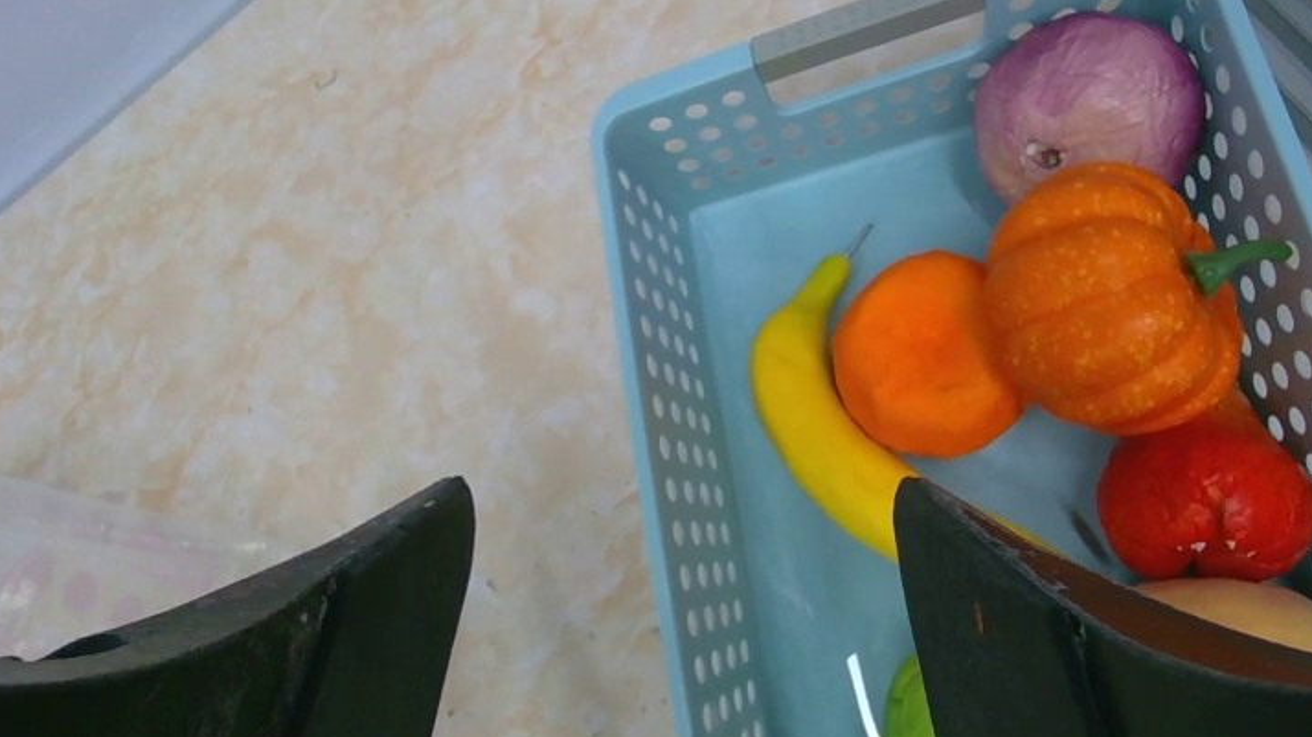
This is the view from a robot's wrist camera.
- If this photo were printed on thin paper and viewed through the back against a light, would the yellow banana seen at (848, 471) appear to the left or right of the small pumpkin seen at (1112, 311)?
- Right
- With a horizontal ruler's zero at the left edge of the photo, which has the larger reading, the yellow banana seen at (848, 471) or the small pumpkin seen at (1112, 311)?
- The small pumpkin
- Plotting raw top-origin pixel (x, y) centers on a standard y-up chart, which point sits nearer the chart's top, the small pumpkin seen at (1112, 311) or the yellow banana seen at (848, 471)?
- The yellow banana
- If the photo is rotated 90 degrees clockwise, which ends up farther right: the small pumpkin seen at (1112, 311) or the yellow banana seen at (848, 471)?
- The small pumpkin
